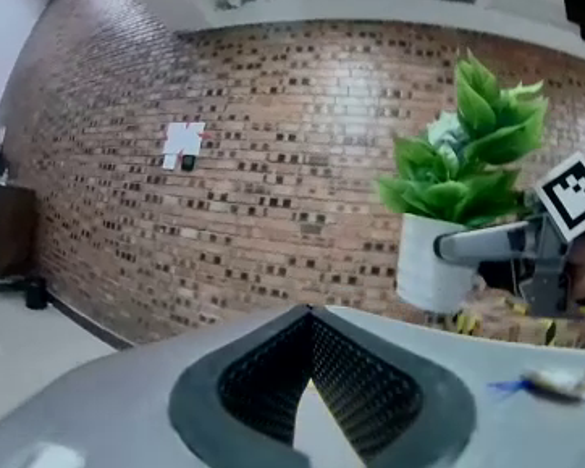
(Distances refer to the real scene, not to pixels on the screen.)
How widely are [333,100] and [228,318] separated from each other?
1436 millimetres

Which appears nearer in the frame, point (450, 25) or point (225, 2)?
point (450, 25)

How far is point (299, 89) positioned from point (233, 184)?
0.709 metres

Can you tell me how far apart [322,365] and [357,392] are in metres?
0.025

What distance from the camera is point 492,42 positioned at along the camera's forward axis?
0.976 meters

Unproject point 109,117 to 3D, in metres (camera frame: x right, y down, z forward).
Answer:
(-1.600, -0.908, 1.713)

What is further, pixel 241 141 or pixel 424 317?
pixel 241 141

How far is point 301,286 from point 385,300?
0.455 meters

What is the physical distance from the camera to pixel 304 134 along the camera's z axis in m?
1.313

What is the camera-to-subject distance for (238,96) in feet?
4.643

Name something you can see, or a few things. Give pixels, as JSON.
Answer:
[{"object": "white pot", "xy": [429, 267]}]

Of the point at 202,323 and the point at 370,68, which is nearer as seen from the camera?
the point at 370,68

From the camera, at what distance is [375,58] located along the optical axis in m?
1.191

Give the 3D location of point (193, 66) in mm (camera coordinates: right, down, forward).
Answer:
(-785, -1197, 1510)

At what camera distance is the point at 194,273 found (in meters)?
1.509

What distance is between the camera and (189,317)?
1.534m

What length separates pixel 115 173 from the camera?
1.675 m

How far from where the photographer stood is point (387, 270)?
4.034ft
